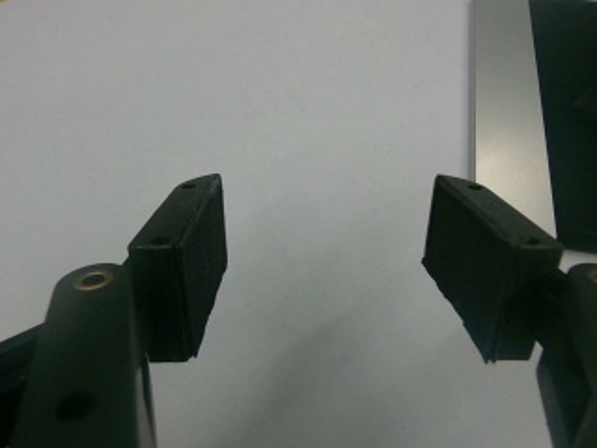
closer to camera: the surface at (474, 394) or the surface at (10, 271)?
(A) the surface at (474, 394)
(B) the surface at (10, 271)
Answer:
(A)
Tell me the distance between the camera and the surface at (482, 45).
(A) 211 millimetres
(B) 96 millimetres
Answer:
(A)
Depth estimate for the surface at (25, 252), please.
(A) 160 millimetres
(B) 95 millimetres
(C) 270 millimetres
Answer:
(A)
